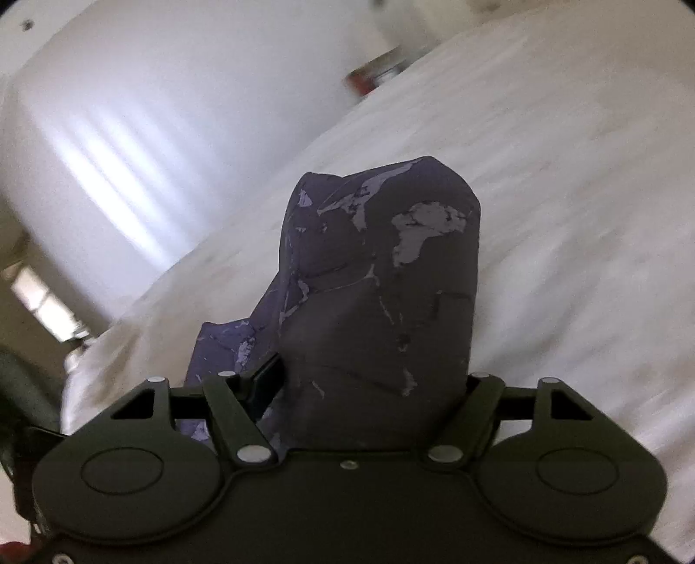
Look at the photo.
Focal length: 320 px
estimated depth of the pale wall at (152, 129) = 119.2 cm
farther from lens, point (166, 309) or point (407, 49) = point (407, 49)
point (553, 365) or point (506, 142) in front = point (553, 365)
camera depth of point (442, 124) = 51.1 cm
point (542, 359)-to-point (327, 45) depth gap = 121.3 cm
